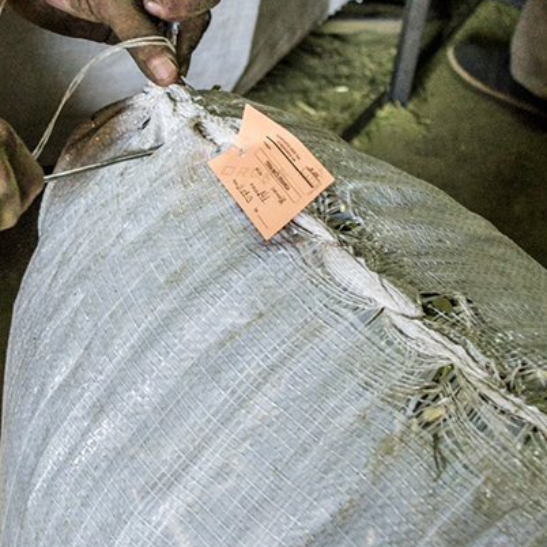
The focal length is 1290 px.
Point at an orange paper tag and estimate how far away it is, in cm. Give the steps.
Position in the image: (268, 173)
Edges: (241, 114), (293, 217)
Apparent span = √((293 - 241)² + (217 - 114)²) = 115 px
Real span ≈ 5.5 cm
Depth = focal length · real span / apparent span = 1290 · 5.5 / 115 = 61.7 cm
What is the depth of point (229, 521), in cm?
54.3
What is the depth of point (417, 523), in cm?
50.9
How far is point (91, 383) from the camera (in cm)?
61.9
